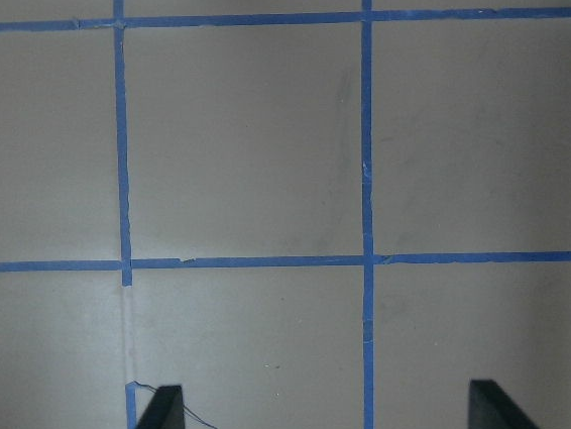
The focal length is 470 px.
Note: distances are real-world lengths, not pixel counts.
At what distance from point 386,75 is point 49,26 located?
1.091 feet

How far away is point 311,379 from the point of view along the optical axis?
0.478m

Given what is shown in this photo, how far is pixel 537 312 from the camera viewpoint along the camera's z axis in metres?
0.470

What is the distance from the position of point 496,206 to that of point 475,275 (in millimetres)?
72

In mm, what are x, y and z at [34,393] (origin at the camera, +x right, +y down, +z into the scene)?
(-259, 185, 480)

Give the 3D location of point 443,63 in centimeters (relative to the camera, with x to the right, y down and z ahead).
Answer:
(15.3, -14.7, 45.8)

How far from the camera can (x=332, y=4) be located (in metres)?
0.456

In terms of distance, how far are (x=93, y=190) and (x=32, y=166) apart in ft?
0.213

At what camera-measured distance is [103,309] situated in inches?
18.73

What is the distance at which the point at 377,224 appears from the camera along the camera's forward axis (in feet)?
1.535

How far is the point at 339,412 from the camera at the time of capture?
1.572 feet

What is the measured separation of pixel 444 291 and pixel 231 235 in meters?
0.222

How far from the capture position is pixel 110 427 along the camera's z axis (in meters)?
0.481

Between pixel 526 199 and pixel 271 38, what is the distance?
296 mm

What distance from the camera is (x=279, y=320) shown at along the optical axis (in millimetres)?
475

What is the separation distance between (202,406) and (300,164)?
10.57 inches

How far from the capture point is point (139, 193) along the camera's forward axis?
0.470 meters

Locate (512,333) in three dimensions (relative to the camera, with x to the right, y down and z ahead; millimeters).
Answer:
(231, 121, 472)
